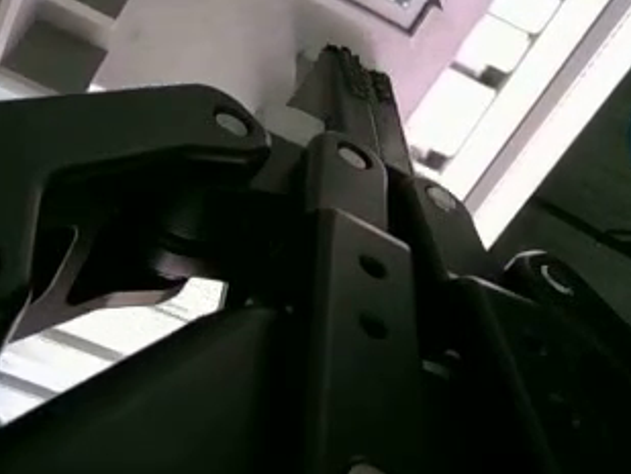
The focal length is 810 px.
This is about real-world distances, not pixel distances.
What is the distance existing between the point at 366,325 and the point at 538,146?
0.239 metres

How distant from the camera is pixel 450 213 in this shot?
0.129 metres

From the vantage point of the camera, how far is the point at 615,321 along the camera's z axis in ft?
0.389

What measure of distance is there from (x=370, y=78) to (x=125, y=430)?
113 millimetres

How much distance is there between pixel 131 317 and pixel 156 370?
0.976ft

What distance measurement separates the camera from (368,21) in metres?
0.260

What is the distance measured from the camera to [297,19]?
0.272m

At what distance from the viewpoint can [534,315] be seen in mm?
101

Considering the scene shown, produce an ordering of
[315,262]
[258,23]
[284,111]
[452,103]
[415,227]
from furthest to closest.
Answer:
[452,103], [258,23], [284,111], [415,227], [315,262]

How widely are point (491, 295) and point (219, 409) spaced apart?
4.1 cm

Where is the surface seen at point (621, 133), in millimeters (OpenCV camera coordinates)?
(479, -163, 1270)

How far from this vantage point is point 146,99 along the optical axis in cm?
10.9

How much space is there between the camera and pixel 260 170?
0.382 feet

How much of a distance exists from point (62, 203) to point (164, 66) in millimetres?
199

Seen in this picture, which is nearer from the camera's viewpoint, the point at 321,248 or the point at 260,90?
the point at 321,248

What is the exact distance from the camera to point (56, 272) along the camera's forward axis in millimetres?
99

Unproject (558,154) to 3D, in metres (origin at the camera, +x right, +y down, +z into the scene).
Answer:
(0.093, -0.032, 0.312)

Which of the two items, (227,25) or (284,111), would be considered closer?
(284,111)

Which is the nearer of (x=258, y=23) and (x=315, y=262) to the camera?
(x=315, y=262)

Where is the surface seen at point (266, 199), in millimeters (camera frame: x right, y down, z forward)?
(-7, -5, 113)

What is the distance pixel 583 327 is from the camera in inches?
4.38

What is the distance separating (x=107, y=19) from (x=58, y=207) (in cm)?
15.3

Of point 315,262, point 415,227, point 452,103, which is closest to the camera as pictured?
point 315,262
